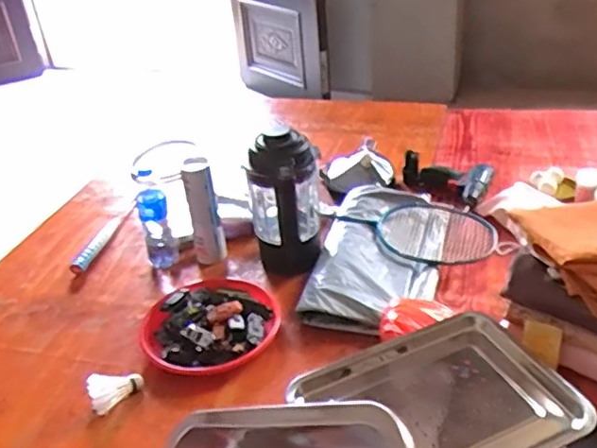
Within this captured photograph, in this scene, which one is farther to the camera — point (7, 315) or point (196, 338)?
point (7, 315)

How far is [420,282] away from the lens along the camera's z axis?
1.231m

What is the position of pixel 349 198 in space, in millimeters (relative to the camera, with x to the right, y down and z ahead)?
(120, -58, 1481)

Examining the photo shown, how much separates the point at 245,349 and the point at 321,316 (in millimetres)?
150

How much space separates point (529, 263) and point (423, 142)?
32.21 inches

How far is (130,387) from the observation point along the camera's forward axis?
3.496 ft

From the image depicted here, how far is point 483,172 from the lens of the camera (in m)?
1.495

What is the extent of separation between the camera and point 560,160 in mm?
1616

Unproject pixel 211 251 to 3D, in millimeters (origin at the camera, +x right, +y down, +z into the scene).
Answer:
(-187, 60, 1351)

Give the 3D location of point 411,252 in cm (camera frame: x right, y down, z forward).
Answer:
(23.1, 5.9, 130.1)

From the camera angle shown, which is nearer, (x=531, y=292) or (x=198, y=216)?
(x=531, y=292)

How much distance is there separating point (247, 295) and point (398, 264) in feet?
1.019

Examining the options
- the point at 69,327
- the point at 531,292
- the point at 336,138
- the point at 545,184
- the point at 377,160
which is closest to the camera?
the point at 531,292

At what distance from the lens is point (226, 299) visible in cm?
119.1

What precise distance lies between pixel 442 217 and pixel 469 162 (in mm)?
345

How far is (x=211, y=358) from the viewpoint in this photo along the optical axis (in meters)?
1.087

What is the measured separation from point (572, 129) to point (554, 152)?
0.546ft

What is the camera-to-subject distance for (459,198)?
4.749 ft

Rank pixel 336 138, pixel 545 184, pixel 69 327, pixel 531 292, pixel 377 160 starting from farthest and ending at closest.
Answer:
pixel 336 138
pixel 377 160
pixel 545 184
pixel 69 327
pixel 531 292

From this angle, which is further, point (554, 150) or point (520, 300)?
point (554, 150)

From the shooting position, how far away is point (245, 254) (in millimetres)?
1382

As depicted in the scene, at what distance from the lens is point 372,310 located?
113.3 cm

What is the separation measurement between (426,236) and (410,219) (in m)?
0.061
